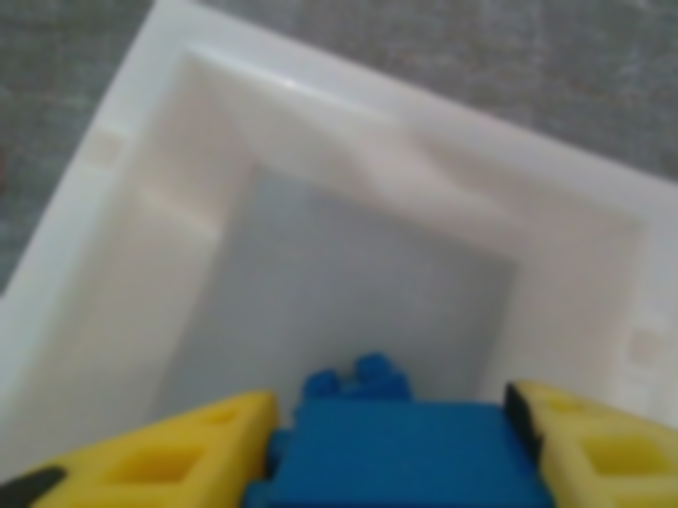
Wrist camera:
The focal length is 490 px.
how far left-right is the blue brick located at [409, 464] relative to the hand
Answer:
Right: 2 mm.
